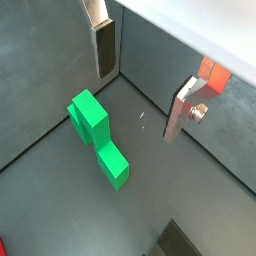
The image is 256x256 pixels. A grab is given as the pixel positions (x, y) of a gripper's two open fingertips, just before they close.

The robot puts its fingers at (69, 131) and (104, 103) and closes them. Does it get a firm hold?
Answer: Yes

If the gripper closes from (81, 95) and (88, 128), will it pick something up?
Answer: No

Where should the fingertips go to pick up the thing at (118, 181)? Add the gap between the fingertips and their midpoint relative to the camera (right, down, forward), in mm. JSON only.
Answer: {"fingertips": [[75, 131], [110, 117]], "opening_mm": 65, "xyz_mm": [-55, -6, 276]}

